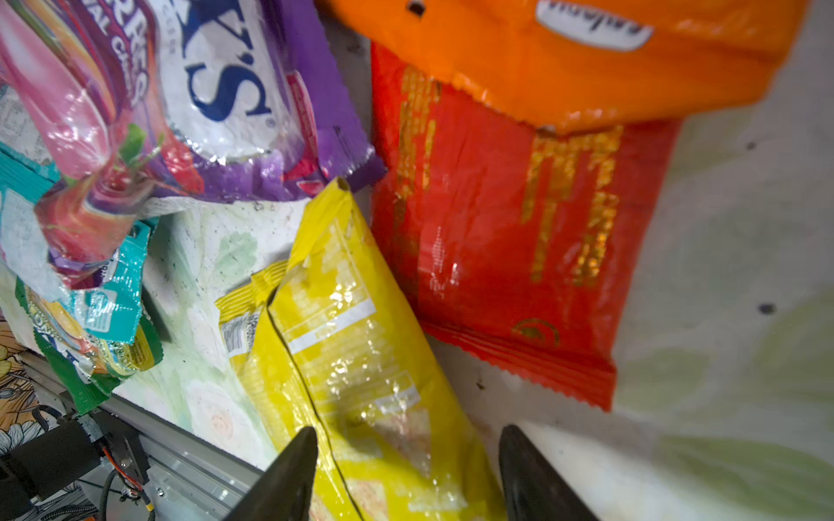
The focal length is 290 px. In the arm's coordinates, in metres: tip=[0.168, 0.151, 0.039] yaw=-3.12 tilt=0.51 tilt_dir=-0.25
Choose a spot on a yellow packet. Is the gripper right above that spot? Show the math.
Yellow packet: pixel (409, 454)
Spot straight below the gripper: (405, 443)
Gap right in the picture ~ 0.003 m
Gap up in the picture ~ 0.001 m
Picture right, in the arm's axes = (cos(yaw), sin(yaw)) = (cos(-3.12), sin(-3.12)) = (-1.000, -0.022)
Picture up, in the arm's axes = (-sin(yaw), cos(yaw)) = (0.022, -1.000)
Move = gap right * picture right + gap up * picture up = 0.003 * (-1.000, -0.022) + 0.001 * (0.022, -1.000) = (-0.003, -0.001) m
Goal = tip + move = (0.168, 0.151) + (-0.003, -0.001) = (0.165, 0.150) m
Length of the move = sqrt((-0.003)**2 + (-0.001)**2) = 0.003 m
Lined up (within 0.02 m)? 0.003 < 0.02, so yes
